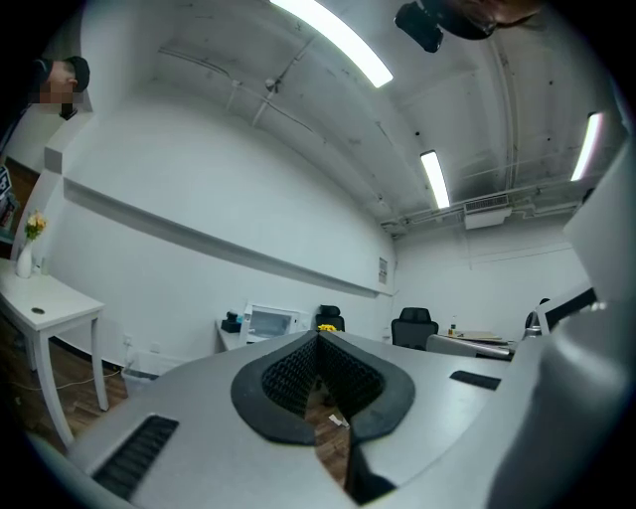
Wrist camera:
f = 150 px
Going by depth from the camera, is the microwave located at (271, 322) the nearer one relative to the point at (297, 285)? yes
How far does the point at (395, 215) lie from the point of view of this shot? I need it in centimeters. From the viewpoint of this photo, the point at (395, 215) is 288.6 cm away.
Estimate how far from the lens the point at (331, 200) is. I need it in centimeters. The camera sees the point at (331, 200) at a depth of 229.1 cm.
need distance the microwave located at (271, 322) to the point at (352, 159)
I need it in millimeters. The Euclidean distance from the microwave located at (271, 322) to the point at (352, 159) measures 2416 mm.
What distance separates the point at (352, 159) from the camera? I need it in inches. In this image, the depth of the point at (352, 159) is roughly 81.2 in.
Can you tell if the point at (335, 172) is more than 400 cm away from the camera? no
